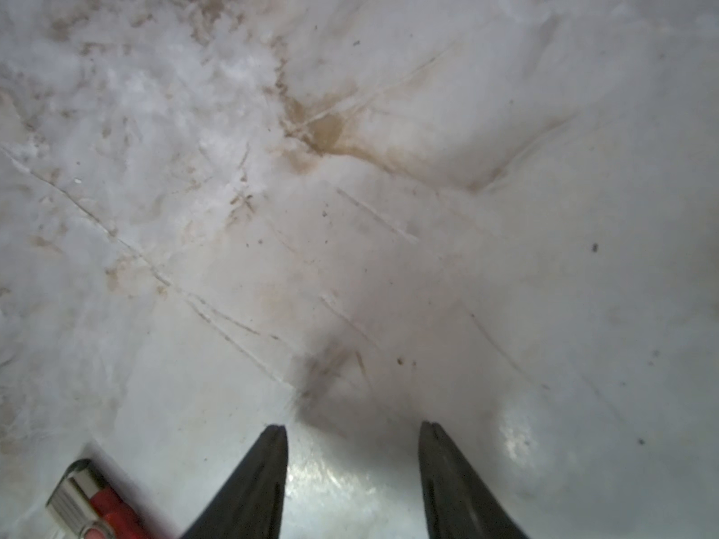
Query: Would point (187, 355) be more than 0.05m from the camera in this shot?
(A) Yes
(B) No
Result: A
